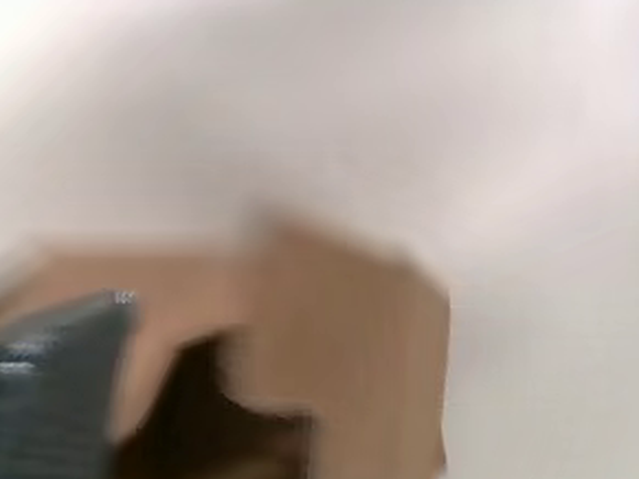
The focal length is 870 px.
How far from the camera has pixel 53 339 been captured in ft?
0.260

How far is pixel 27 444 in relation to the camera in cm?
7.0

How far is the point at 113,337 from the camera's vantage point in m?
0.091

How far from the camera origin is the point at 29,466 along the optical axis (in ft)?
0.230
